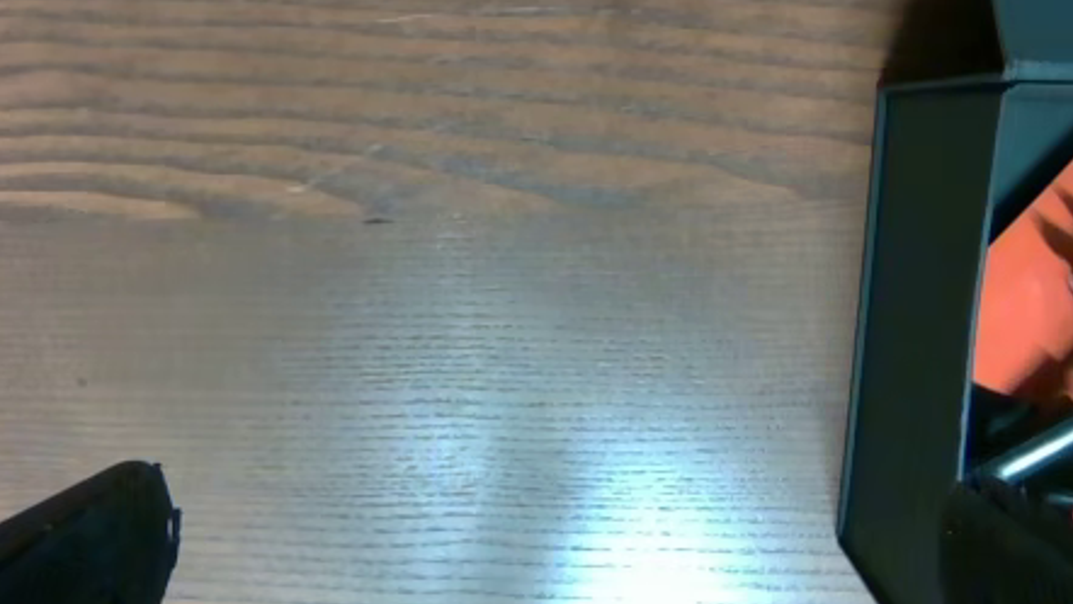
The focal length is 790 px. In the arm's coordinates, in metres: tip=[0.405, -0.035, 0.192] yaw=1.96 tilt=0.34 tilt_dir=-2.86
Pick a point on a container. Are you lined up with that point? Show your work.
Container: at (906, 331)
Going straight down, the gripper lands at: (536, 262)
Error right in the picture ≈ 0.122 m
Error up in the picture ≈ -0.016 m
Picture right, in the arm's axes = (cos(yaw), sin(yaw)) = (cos(1.96), sin(1.96)) = (-0.379, 0.925)
Picture up, in the arm's axes = (-sin(yaw), cos(yaw)) = (-0.925, -0.379)
Move = error right × picture right + error up × picture up = 0.122 × (-0.379, 0.925) + (-0.016) × (-0.925, -0.379) = (-0.031, 0.119) m
Goal = tip + move = (0.405, -0.035) + (-0.031, 0.119) = (0.374, 0.084) m
Length of the move = √((-0.031)² + 0.119²) = 0.123 m
Lined up (within 0.02 m)? 0.123 ≥ 0.02, so no
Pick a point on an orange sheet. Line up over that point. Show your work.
Orange sheet: at (1052, 270)
Going straight down, the gripper lands at: (536, 262)
Error right in the picture ≈ 0.186 m
Error up in the picture ≈ 0.002 m
Picture right, in the arm's axes = (cos(yaw), sin(yaw)) = (cos(1.96), sin(1.96)) = (-0.379, 0.925)
Picture up, in the arm's axes = (-sin(yaw), cos(yaw)) = (-0.925, -0.379)
Move = error right × picture right + error up × picture up = 0.186 × (-0.379, 0.925) + 0.002 × (-0.925, -0.379) = (-0.072, 0.171) m
Goal = tip + move = (0.405, -0.035) + (-0.072, 0.171) = (0.333, 0.136) m
Length of the move = √((-0.072)² + 0.171²) = 0.186 m
Lined up before moving (within 0.02 m)? 0.186 ≥ 0.02, so no
